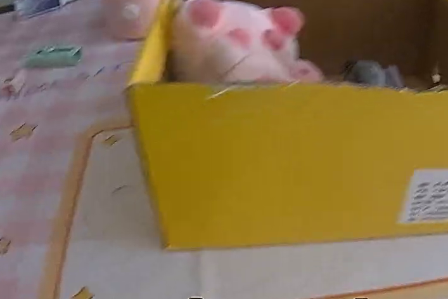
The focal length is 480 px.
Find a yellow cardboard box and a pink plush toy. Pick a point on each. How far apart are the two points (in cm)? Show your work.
Yellow cardboard box: pixel (248, 162), depth ≈ 24.6 cm
Pink plush toy: pixel (223, 42), depth ≈ 26.9 cm
Difference in the image plane ≈ 7.5 cm
Depth difference = 26.9 − 24.6 = 2.3 cm
Distance = √(difference in the image plane² + depth difference²) = √(7.5² + 2.3²) = 7.8 cm
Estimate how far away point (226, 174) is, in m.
0.251
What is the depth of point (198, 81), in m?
0.283
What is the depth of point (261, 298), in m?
0.269
